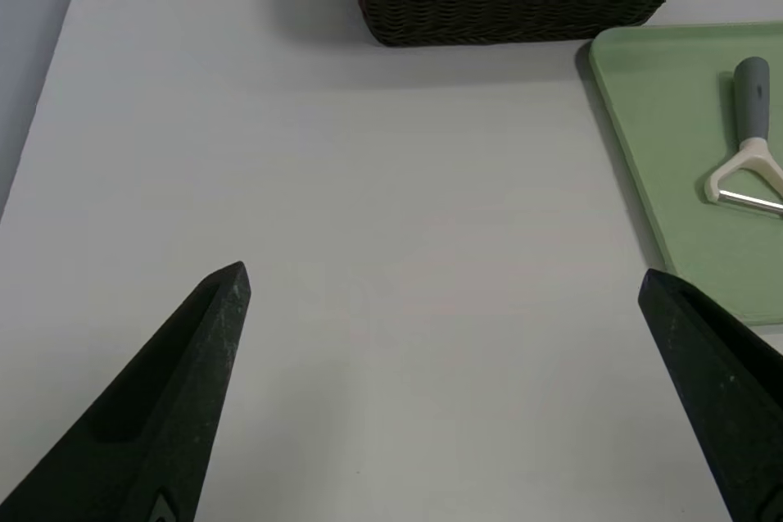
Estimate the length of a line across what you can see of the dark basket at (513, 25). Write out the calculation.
Physical span ~ 22.5 cm
Edge pixels: (367, 22), (642, 22)
Span in the image = 642 - 367 = 275 px
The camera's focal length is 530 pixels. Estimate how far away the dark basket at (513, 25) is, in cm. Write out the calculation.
Distance = focal length * physical span / span in the image = 530 * 22.5 / 275 = 43.4 cm
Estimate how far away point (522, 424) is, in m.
0.286
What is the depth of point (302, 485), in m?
0.270
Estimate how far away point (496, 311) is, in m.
0.318
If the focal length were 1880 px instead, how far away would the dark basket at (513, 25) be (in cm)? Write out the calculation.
Distance = focal length * physical span / span in the image = 1880 * 22.5 / 275 = 153.8 cm
